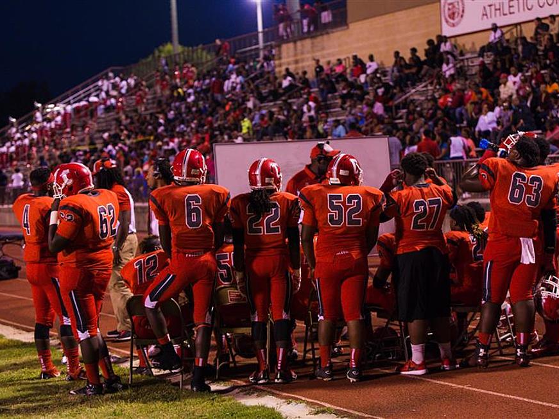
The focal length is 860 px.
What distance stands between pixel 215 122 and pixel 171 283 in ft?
79.8

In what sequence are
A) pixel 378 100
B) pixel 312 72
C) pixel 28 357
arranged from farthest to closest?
pixel 312 72, pixel 378 100, pixel 28 357

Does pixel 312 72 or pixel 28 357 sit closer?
pixel 28 357

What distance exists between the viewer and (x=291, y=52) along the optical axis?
33311 mm

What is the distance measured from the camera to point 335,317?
24.2 feet

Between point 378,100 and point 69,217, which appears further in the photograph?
point 378,100

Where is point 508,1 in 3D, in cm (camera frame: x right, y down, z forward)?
(638, -579, 2386)

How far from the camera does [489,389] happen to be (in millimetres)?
6813

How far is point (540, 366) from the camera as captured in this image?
7.56 m

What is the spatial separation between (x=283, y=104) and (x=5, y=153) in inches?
870

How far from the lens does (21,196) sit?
331 inches

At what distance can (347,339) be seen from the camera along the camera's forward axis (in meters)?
9.33

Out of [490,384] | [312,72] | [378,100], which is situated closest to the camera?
[490,384]

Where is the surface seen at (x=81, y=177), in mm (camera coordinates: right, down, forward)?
(-1745, -283, 7581)

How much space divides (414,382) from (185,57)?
35.0 metres

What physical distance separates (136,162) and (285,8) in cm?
941

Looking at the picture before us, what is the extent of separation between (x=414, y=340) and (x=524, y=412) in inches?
58.3

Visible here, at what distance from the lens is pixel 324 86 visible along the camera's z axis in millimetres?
27260

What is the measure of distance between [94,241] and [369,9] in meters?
24.3

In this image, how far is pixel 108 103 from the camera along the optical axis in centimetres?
4313

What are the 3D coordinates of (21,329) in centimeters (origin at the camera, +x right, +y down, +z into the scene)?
(-340, 158, 1132)

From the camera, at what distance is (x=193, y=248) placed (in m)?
7.30

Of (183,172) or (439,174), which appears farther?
(439,174)
